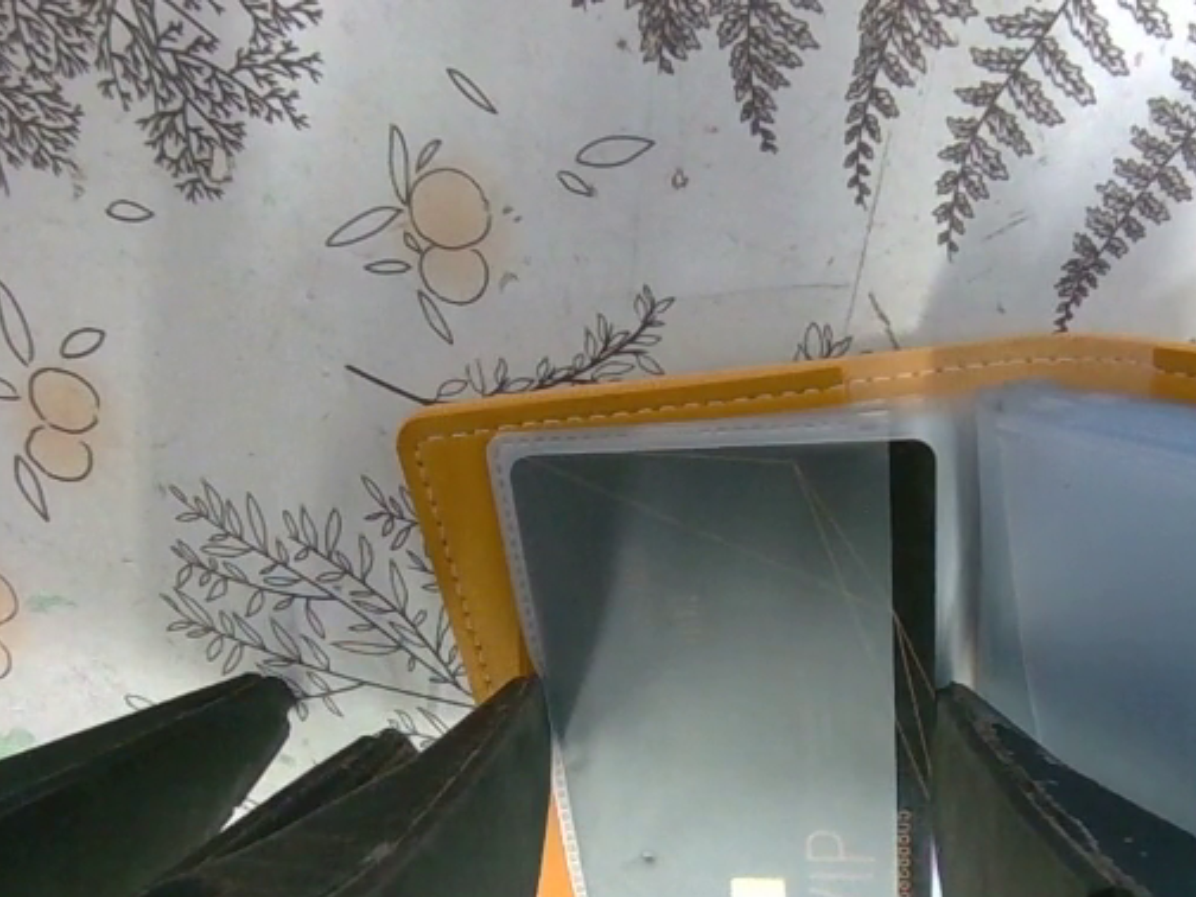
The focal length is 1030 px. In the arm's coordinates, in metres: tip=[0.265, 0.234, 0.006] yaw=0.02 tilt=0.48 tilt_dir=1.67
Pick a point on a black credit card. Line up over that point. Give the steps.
Black credit card: at (727, 563)
Going straight down, the gripper lands at: (742, 707)
Offset right in the picture: about -0.002 m
Offset up in the picture: about 0.024 m
Picture right, in the arm's axes = (cos(yaw), sin(yaw)) = (cos(0.02), sin(0.02)) = (1.000, 0.020)
Picture up, in the arm's axes = (-sin(yaw), cos(yaw)) = (-0.020, 1.000)
Move = offset right * picture right + offset up * picture up = -0.002 * (1.000, 0.020) + 0.024 * (-0.020, 1.000) = (-0.002, 0.024) m
Goal = tip + move = (0.265, 0.234) + (-0.002, 0.024) = (0.263, 0.258) m
Distance to move = sqrt((-0.002)^2 + 0.024^2) = 0.024 m
Lined up to begin with (within 0.02 m)? 0.024 >= 0.02, so no
